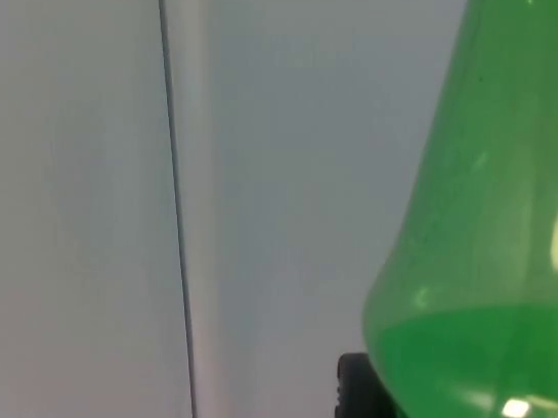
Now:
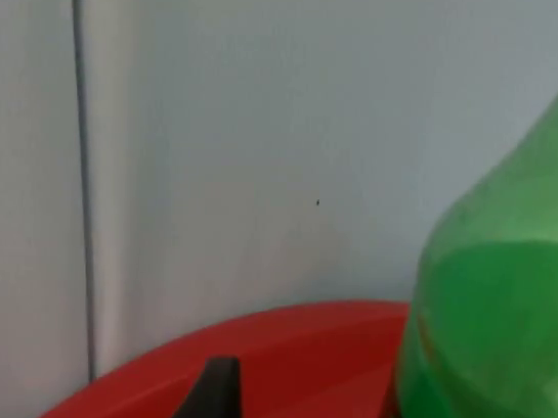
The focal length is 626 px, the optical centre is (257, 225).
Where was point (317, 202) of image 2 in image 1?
out of view
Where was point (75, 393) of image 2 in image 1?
out of view
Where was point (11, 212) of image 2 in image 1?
out of view
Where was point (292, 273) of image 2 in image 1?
out of view
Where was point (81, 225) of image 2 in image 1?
out of view
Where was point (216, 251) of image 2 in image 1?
out of view
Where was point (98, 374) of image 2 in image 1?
out of view
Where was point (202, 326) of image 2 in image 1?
out of view
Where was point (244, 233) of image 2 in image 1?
out of view
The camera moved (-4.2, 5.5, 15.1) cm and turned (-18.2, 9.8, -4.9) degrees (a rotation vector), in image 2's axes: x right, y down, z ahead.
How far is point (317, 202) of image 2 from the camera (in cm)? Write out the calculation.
Same point in image 1: out of view, so can't triangulate
Depth ~ 28.3 cm
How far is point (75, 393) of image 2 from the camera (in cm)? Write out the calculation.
Same point in image 1: out of view, so can't triangulate
Depth ~ 23.1 cm
